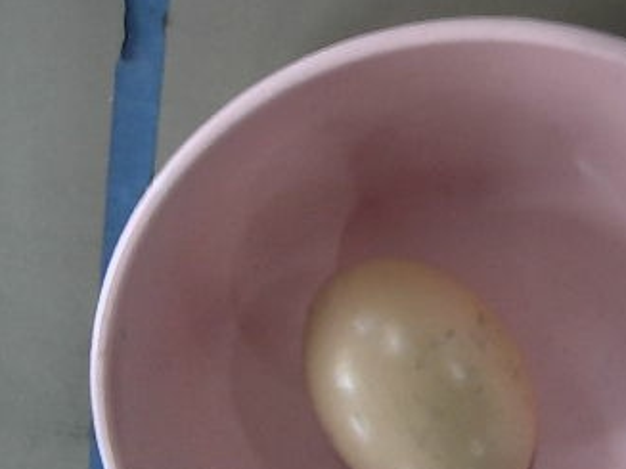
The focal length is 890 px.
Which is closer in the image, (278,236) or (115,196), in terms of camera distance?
(278,236)

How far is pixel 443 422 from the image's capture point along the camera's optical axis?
178mm

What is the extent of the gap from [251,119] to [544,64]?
0.158ft

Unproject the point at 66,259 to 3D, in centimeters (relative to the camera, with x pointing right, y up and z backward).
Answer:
(-5.7, -0.5, -21.7)

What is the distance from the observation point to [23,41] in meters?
0.201

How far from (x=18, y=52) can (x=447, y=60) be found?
107 mm

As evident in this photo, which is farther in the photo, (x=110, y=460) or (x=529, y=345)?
(x=529, y=345)

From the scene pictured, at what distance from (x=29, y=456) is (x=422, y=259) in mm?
114

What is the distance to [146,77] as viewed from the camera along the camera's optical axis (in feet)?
0.653

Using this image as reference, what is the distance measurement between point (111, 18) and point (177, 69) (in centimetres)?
1.7

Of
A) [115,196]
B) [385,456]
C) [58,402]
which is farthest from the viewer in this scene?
[58,402]

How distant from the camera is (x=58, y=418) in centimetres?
23.2

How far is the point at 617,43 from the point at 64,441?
0.558 ft

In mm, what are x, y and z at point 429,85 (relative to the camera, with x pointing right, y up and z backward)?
(20, 26, -151)

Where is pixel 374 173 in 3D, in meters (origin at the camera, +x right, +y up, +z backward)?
(0.013, 0.013, -0.185)

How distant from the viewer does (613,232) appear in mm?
184

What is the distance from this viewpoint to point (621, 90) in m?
0.140

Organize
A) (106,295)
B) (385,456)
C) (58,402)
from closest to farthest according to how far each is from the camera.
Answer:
(106,295), (385,456), (58,402)

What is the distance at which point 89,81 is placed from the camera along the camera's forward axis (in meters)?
0.202

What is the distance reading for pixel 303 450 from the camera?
202 millimetres

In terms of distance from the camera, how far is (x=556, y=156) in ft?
0.578

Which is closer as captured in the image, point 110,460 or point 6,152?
point 110,460

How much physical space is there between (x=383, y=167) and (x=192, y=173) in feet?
0.162
